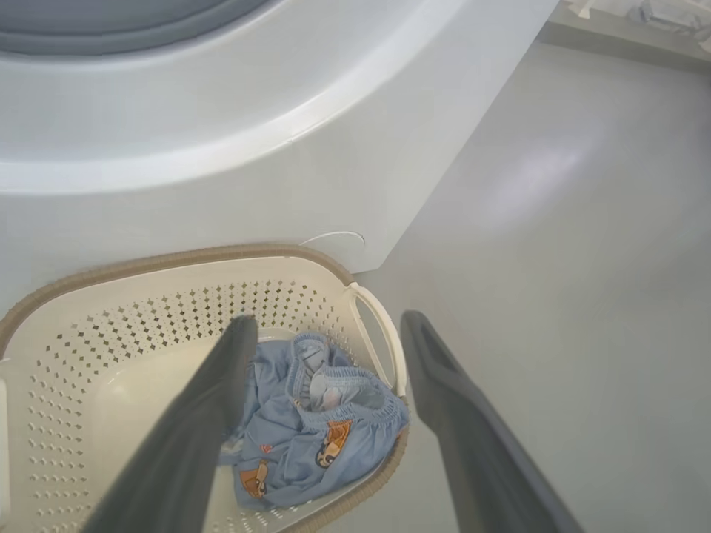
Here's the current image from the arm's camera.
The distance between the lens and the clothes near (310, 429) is 30.2 centimeters.
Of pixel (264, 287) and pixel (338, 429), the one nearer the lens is pixel (338, 429).
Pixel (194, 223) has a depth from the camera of 28.8 centimeters.
